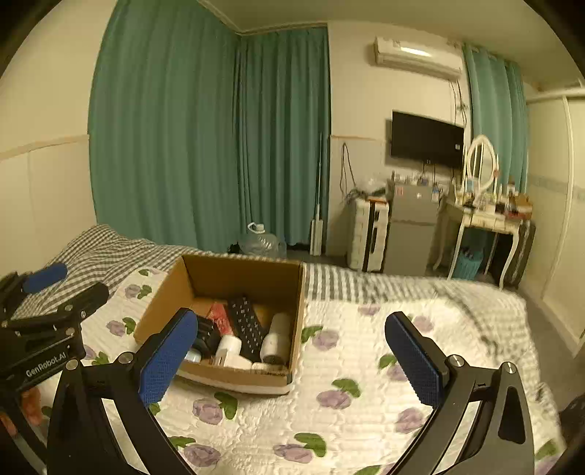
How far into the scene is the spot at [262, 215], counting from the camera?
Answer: 2.33 m.
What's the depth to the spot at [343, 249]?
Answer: 2.19 m.
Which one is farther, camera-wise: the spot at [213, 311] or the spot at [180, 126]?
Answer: The spot at [180, 126].
